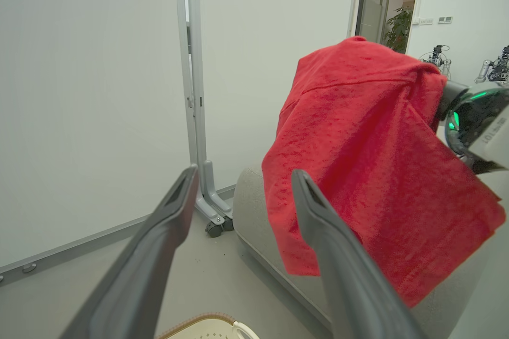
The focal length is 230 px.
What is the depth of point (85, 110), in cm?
66.2
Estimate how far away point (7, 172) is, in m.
0.589
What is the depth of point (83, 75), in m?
0.632
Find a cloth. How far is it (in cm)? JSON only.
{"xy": [420, 210], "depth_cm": 16.1}
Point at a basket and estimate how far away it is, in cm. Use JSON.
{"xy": [213, 327], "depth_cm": 45.9}
